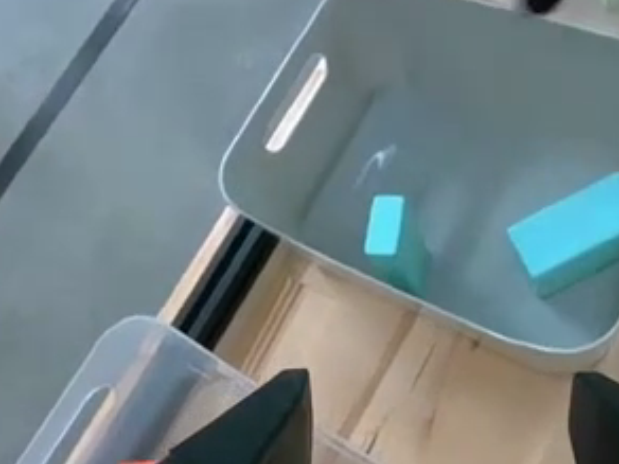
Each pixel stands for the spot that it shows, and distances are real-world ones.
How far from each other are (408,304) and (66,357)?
1342 mm

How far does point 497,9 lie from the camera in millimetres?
333

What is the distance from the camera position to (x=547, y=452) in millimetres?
301

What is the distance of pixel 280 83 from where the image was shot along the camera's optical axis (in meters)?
0.349

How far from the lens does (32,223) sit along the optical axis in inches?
67.81

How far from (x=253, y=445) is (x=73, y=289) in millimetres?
1604

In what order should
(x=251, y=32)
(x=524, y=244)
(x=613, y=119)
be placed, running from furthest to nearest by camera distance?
(x=251, y=32)
(x=613, y=119)
(x=524, y=244)

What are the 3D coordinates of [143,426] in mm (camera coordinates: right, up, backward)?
(-85, -101, -359)

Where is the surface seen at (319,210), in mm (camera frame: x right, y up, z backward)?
(7, 12, -396)

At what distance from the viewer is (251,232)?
1.292ft

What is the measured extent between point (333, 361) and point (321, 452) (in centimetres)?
4.7

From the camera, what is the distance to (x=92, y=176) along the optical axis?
171.5 cm

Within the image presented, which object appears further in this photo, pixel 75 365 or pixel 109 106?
pixel 109 106

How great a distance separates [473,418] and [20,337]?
4.813ft

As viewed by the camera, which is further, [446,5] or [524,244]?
[446,5]

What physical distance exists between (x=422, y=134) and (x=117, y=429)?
0.226 m

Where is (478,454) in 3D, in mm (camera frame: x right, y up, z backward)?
(80, -106, -313)

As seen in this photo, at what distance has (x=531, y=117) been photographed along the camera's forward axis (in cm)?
37.2

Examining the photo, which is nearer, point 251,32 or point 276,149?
point 276,149

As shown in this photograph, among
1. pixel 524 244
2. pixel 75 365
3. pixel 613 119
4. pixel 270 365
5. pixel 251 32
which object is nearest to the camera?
pixel 524 244

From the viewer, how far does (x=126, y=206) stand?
1639 mm

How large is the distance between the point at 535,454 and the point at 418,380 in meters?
0.068

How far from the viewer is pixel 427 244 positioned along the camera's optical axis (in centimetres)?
36.4
